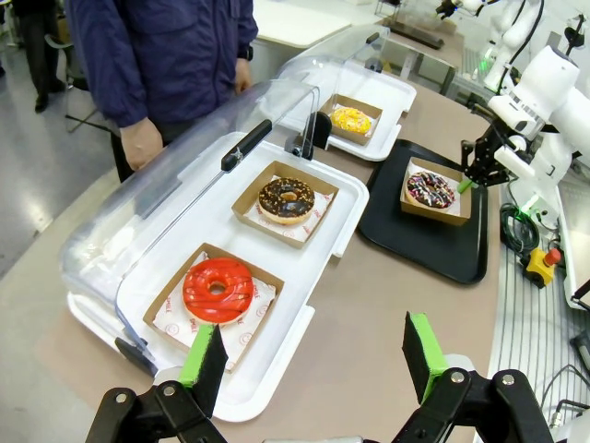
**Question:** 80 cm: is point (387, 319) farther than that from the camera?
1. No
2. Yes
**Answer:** 1

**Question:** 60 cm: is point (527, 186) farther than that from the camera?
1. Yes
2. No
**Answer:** 1

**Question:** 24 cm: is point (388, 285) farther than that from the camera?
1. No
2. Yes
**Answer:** 2

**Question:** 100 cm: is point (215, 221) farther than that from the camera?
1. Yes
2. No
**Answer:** 2

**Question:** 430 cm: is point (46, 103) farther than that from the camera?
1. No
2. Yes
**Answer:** 1

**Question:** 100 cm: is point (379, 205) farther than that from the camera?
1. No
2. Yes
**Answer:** 1

